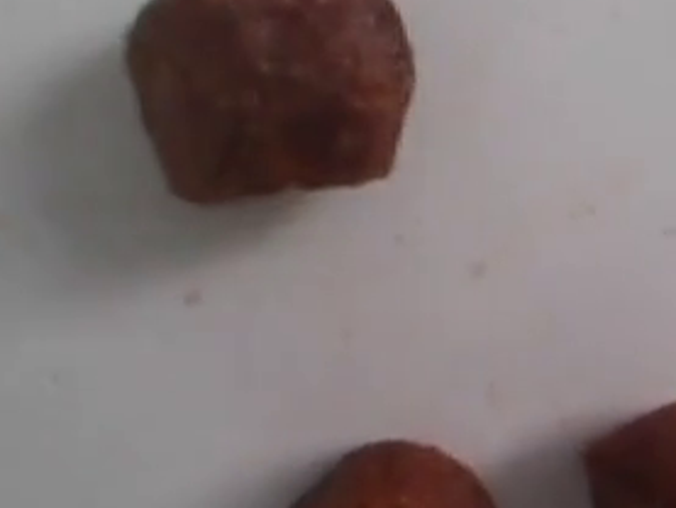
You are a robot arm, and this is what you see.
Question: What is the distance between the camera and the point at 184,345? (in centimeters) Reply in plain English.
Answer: Seen from the camera, the point at 184,345 lies at a depth of 14.2 cm.

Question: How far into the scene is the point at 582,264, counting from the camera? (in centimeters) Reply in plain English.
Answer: The distance between the lens and the point at 582,264 is 13.6 cm.

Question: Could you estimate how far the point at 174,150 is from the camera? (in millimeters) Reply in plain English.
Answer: Along the camera's viewing axis, the point at 174,150 is 119 mm out.

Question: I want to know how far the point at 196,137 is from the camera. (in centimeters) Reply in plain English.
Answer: The point at 196,137 is at a depth of 11.4 cm.

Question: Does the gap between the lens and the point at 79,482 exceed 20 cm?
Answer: No

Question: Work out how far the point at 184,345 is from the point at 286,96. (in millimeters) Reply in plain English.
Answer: The direct distance between the point at 184,345 and the point at 286,96 works out to 43 mm.

